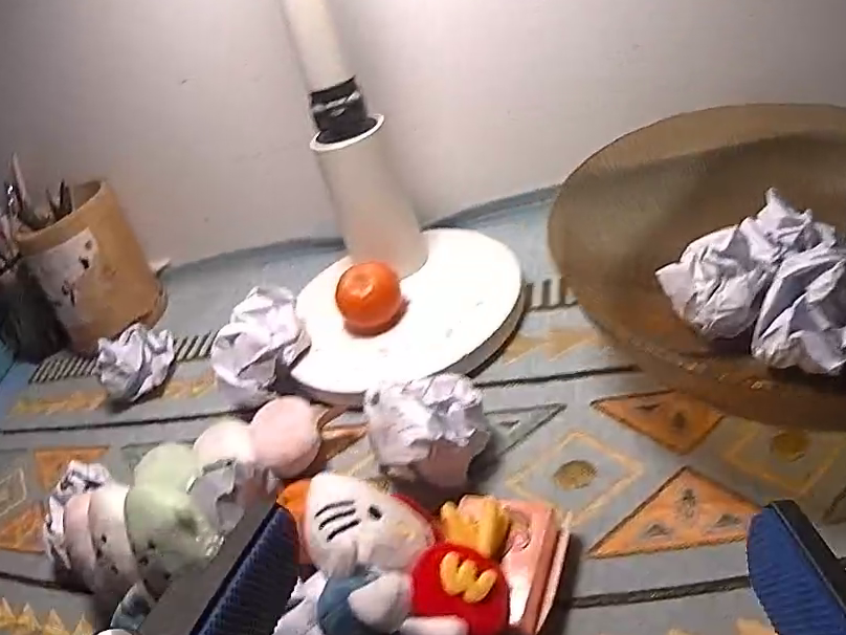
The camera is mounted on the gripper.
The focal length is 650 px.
Q: What distance separates the orange at x=368, y=293 from the camera in cm? Reply in plain English.
A: The orange at x=368, y=293 sits about 35.9 centimetres away.
Q: 8 centimetres of clearance, enough for the orange at x=368, y=293?
A: yes
